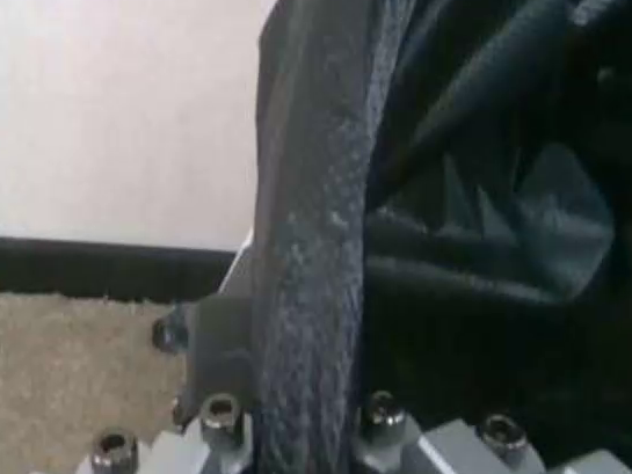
Depth estimate for point (62, 439), please. Report lengths in inches. Roughly is fine. Spell it out. Eighteen inches.
Depth estimate for point (46, 344), please. Report lengths in inches. Roughly is fine. Spell it out. Twenty inches.
Depth estimate for point (53, 314), please. Report lengths in inches. Roughly is fine. Spell it out. Twenty-one inches.
Depth estimate for point (244, 45), please. Report lengths in inches. Roughly is fine. Spell it out. Seventeen inches.
Depth estimate for point (117, 15), please. Report lengths in inches. Roughly is fine. Spell it out. Sixteen inches.
Depth estimate for point (91, 403), please. Report lengths in inches. Roughly is fine. Spell it out. Nineteen inches.
Estimate the camera's range to point (22, 179). Report lengths in inches. Roughly is fine. Spell it out. Nineteen inches.
